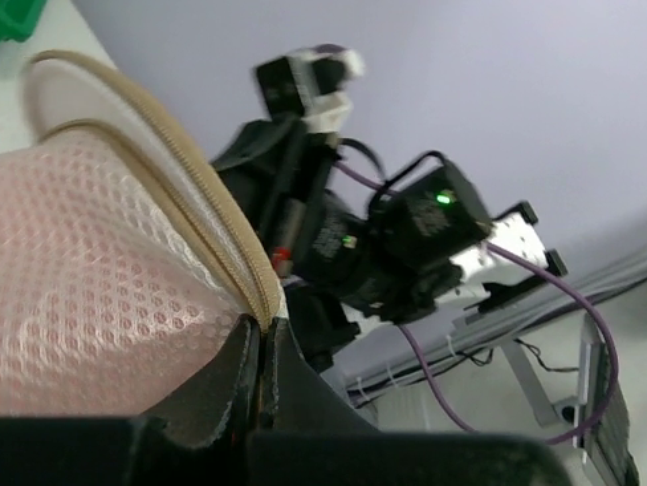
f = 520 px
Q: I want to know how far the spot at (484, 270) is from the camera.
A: Approximately 18.7 in.
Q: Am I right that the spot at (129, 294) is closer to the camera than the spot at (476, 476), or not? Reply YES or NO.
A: NO.
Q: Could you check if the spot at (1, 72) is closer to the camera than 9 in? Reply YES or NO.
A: NO.
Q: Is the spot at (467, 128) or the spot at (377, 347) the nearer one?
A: The spot at (467, 128) is closest.
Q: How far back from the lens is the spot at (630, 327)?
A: Depth: 34.6 in.
